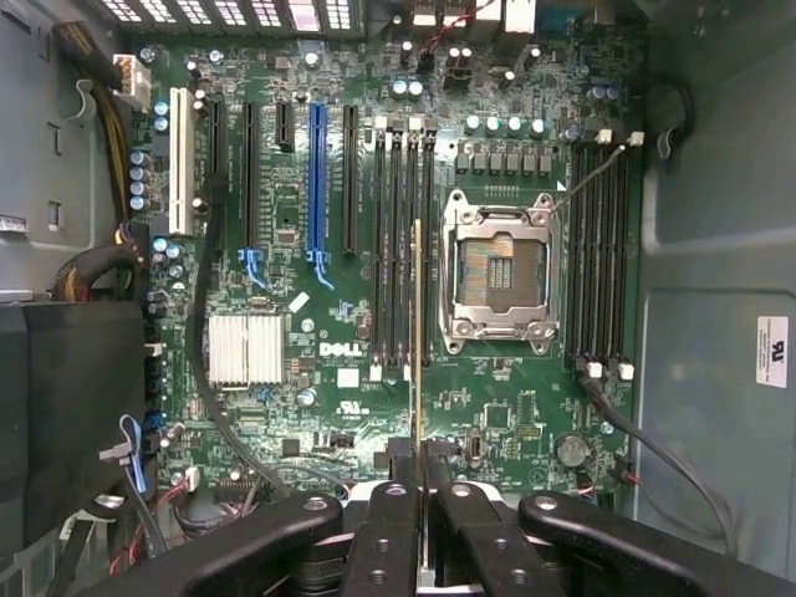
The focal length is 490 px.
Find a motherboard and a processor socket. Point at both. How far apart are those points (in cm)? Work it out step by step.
Motherboard: at (440, 336), depth ≈ 31.4 cm
Processor socket: at (501, 249), depth ≈ 31.1 cm
Gap across the image ≈ 6.7 cm
Depth gap = 31.4 - 31.1 = 0.3 cm
Straight-line distance = √(gap across the image² + depth gap²) = √(6.7² + 0.3²) = 6.7 cm
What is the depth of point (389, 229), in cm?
30.8
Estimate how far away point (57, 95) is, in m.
0.243
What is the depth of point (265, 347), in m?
0.305
